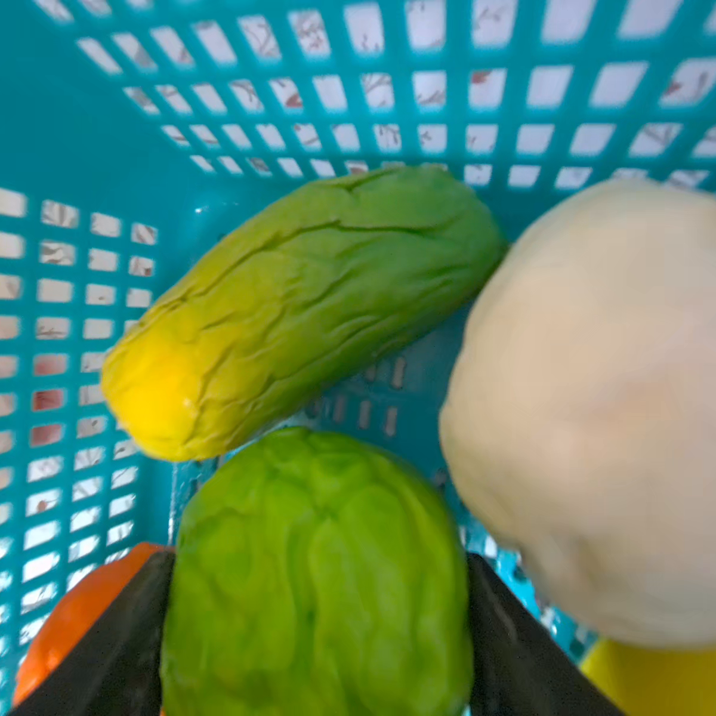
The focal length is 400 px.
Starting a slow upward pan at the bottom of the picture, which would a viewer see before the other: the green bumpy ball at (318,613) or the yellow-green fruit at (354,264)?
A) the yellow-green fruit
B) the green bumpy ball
B)
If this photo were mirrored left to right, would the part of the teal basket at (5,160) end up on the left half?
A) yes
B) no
B)
